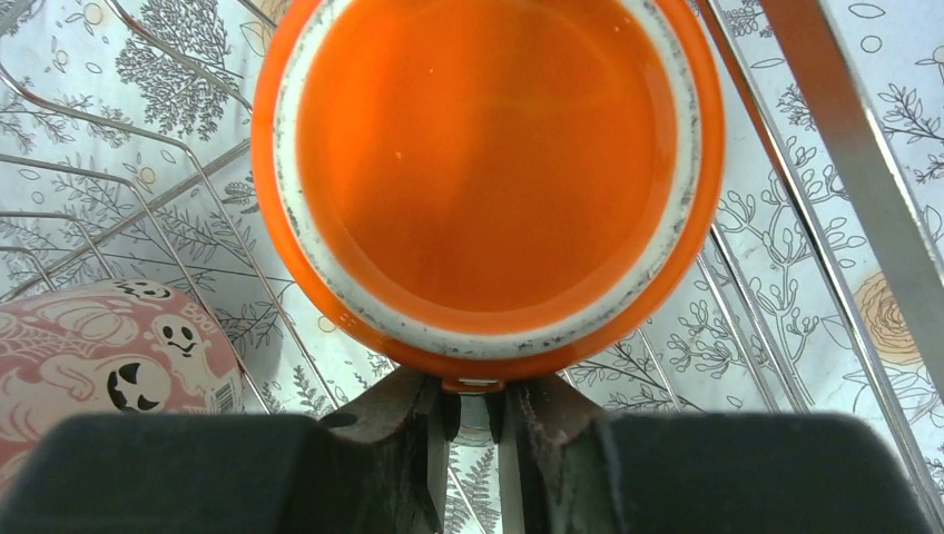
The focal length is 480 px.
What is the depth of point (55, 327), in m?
0.142
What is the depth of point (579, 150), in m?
0.079
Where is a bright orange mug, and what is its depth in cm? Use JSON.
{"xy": [490, 132], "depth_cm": 7.9}
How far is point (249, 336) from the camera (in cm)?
22.4
